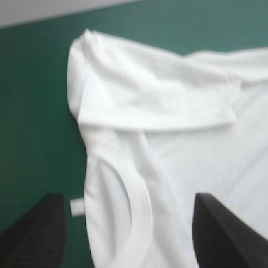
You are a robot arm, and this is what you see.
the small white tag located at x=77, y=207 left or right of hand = left
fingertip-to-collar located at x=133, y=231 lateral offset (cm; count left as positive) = -0.6
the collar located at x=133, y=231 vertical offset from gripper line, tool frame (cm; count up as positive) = -13.8
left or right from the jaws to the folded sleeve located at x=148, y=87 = right
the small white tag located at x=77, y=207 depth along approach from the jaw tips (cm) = 18.9
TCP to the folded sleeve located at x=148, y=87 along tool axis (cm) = 26.9
